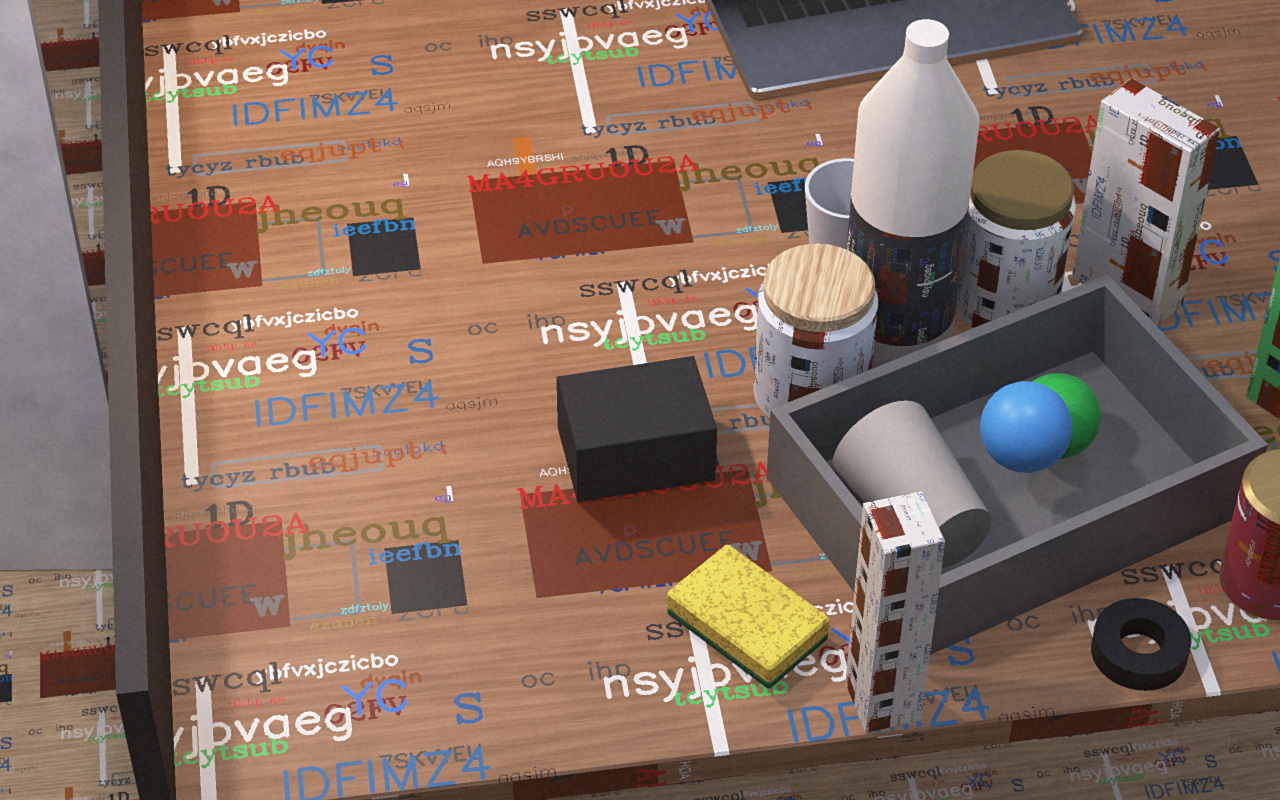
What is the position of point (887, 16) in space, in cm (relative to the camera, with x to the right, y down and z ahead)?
(21.8, -33.8, 240.9)

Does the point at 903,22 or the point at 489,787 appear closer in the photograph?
the point at 489,787

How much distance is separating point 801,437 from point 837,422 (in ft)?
0.206

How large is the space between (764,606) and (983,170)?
398 mm

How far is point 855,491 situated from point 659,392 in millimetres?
165

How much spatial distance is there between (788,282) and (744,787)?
89.7 cm

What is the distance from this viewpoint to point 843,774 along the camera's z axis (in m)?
2.788

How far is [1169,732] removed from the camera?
282.6cm

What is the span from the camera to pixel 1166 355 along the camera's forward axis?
204.4 cm

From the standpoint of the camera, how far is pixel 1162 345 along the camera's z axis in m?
2.047

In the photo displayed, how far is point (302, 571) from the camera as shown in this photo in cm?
198.9

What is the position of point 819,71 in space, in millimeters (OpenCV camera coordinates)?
(155, -283, 2358)

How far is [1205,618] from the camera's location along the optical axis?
77.34 inches

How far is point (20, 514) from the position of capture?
9.499 feet

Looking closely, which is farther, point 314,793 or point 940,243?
point 940,243

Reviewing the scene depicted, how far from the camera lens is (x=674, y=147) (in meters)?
2.308

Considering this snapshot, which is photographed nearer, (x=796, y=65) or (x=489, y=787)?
(x=489, y=787)

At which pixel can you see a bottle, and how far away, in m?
(914,192), 1.977 m

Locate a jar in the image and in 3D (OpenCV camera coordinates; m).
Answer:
(1014,235), at (0.284, -0.125, 2.070)
